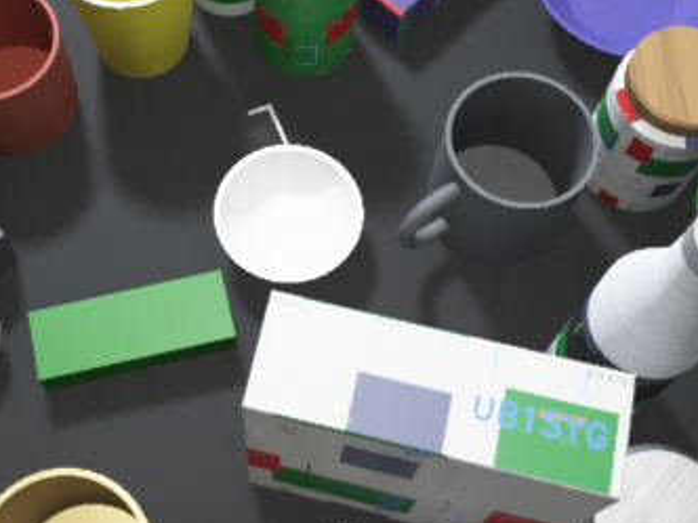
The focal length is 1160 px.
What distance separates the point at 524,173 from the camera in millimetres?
756

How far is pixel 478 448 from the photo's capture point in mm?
503

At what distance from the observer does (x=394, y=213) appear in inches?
29.32

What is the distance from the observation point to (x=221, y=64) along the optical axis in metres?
0.775

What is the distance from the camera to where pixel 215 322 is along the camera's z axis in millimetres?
686

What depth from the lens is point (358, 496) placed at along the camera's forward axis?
0.639 meters

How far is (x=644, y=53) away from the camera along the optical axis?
660 millimetres

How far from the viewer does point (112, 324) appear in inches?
26.82

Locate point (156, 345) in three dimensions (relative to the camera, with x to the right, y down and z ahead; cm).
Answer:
(-11.3, 4.9, 67.8)

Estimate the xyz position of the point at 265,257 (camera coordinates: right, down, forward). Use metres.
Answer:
(-0.052, -0.003, 0.724)

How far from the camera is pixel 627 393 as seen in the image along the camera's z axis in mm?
516
